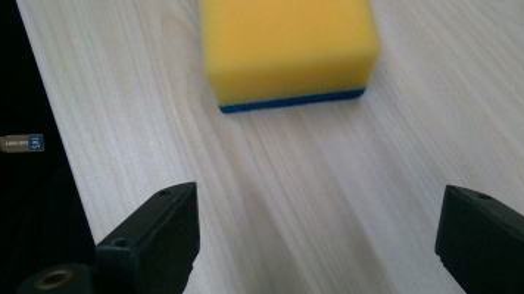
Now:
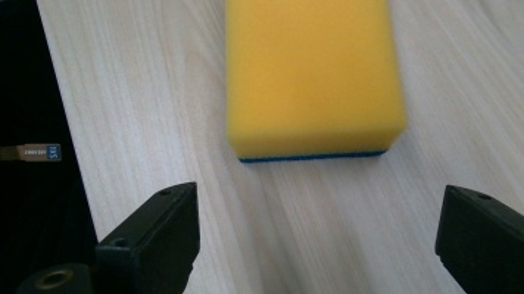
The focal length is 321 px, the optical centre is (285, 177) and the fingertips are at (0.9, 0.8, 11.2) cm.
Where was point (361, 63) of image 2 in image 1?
out of view
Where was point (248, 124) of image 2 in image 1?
[224, 55]
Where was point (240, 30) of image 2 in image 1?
out of view
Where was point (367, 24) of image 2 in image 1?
out of view
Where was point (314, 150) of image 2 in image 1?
[293, 91]
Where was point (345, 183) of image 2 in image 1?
[330, 131]
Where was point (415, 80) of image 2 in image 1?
[388, 26]
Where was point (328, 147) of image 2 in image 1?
[307, 86]
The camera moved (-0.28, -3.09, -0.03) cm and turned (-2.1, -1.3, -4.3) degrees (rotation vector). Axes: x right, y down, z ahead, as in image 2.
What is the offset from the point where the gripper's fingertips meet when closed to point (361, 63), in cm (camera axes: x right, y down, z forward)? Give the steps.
Match in image 1: out of view, so can't triangulate
Depth by eye ≈ 12.6 cm
Right of the camera = (x - centre x) * depth / focal length = (361 - 285) * 12.6 / 321 = 3.0 cm
Down from the camera = (y - centre y) * depth / focal length = (63 - 177) * 12.6 / 321 = -4.5 cm
Offset = (right, down, depth) - fingertips = (3.0, -4.5, 12.6) - (0.9, 0.8, 11.2) = (2.1, -5.3, 1.4) cm
Between the fingers? no
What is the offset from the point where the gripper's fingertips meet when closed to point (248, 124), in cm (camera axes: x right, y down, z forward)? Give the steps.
Match in image 1: (224, 55)
Lens distortion: small
Corrected for the turn = (224, 55) rotated by (2.1, 1.3, 4.3) degrees = (241, 38)
Shift in y = 38 - 124 = -86 px
Pixels from centre = 38 - 177 = -139 px
Depth = (focal length * move down - pixels from centre * move ahead) / shift = (321 * (-3.09) - (-139) * (-0.03)) / (-86) = (-991.89 - 4.17) / (-86) = -996.06 / (-86) = 11.6 cm
Right of the camera = (x - centre x) * depth / focal length = (248 - 285) * 11.6 / 321 = -1.3 cm
Down from the camera = (y - centre y) * depth / focal length = (124 - 177) * 11.6 / 321 = -1.9 cm
Offset = (right, down, depth) - fingertips = (-1.3, -1.9, 11.6) - (0.9, 0.8, 11.2) = (-2.2, -2.7, 0.4) cm
Between the fingers? no
